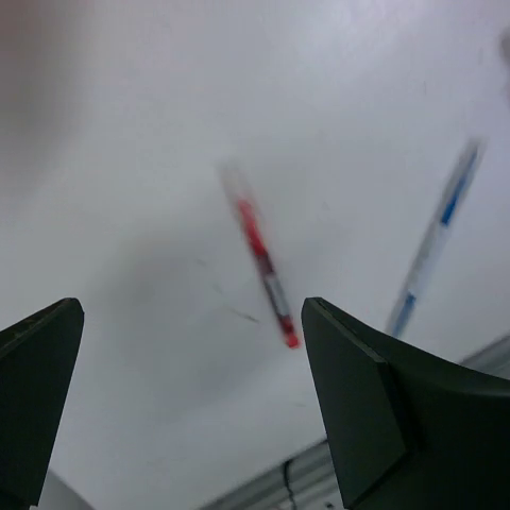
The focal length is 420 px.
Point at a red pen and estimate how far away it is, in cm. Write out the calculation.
Pixel: (240, 197)
Opposite edges: (228, 168), (298, 345)
Apparent span = √((298 - 228)² + (345 - 168)²) = 190 px
Real span ≈ 13.4 cm
Distance = focal length × real span / apparent span = 420 × 13.4 / 190 = 29.6 cm
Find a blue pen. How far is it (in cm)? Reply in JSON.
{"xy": [462, 175], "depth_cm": 24.1}
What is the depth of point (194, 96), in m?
0.256
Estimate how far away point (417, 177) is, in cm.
24.6
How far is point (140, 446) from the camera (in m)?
0.365
